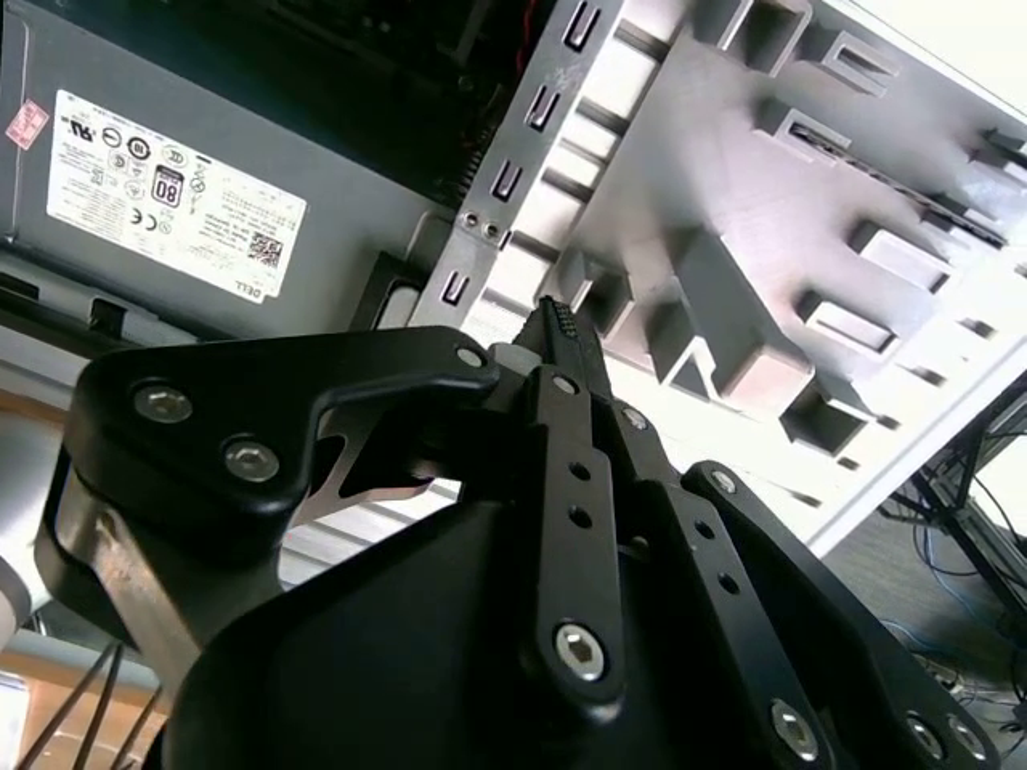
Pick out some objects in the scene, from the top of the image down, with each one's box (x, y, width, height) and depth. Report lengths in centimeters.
1. gray power supply unit: [0, 0, 444, 337], 18.7 cm
2. black cable: [72, 645, 52, 125], 50.7 cm

